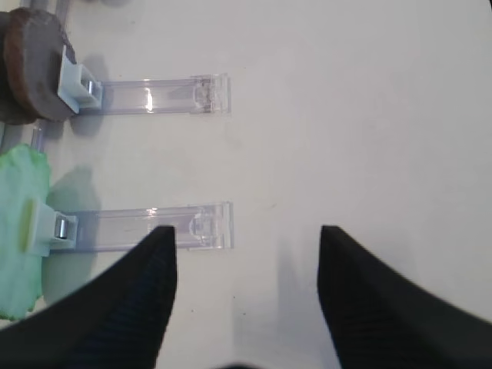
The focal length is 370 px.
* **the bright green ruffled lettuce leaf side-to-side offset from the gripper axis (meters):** left: 0.15
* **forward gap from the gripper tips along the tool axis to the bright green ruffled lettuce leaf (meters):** 0.14
